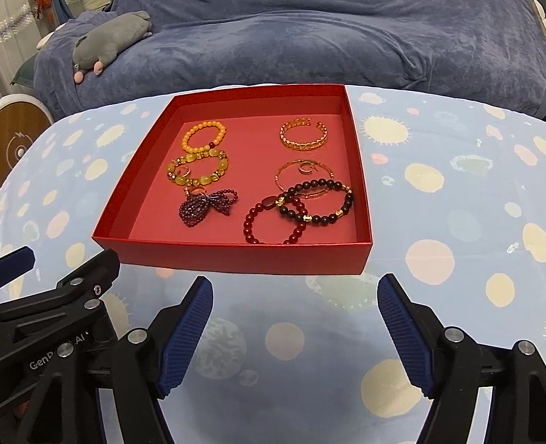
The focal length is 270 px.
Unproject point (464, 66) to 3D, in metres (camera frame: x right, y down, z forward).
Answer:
(0.608, -0.499, 0.614)

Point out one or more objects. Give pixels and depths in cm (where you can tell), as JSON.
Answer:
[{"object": "gold cuff", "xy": [304, 134], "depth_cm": 33.0}, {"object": "orange bead bracelet", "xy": [204, 137]}, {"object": "red bead bracelet", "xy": [275, 223]}, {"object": "red tray", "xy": [231, 259], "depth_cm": 20.9}, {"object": "dark bead bracelet", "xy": [316, 201]}]

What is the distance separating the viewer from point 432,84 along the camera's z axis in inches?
26.70

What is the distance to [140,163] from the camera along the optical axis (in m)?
0.284

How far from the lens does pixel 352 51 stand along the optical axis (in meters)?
0.684

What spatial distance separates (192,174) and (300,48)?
0.635 metres

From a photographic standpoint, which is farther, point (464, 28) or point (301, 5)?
point (301, 5)

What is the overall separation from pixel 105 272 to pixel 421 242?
244mm

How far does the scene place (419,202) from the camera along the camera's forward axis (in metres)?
0.250

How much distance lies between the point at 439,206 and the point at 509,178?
0.136m

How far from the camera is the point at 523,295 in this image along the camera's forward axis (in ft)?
0.553

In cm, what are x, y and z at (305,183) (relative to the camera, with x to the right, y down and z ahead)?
(3.1, -3.7, 26.3)

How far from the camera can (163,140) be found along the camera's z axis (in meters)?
0.331

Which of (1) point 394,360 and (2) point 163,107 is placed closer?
(1) point 394,360

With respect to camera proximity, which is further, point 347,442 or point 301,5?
point 301,5

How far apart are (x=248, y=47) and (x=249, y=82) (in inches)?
4.61

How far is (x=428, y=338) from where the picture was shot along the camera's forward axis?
6.6 cm

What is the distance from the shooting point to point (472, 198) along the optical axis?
0.793 ft
